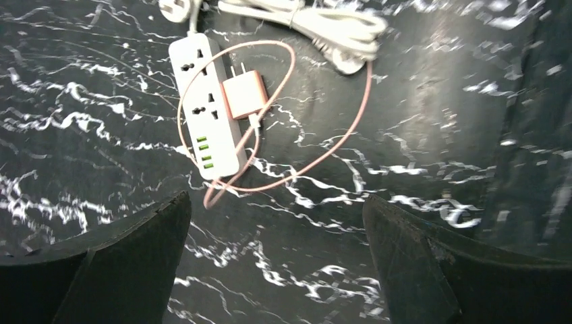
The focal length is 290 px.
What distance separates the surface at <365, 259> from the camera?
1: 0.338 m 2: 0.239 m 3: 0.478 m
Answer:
1: 0.338 m
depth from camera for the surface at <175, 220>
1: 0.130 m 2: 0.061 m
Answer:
1: 0.130 m
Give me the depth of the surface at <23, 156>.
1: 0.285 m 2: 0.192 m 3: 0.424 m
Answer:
3: 0.424 m
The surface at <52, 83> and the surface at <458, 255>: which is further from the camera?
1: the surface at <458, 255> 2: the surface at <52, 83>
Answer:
2: the surface at <52, 83>
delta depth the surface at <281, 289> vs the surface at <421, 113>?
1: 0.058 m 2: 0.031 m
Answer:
1: 0.058 m
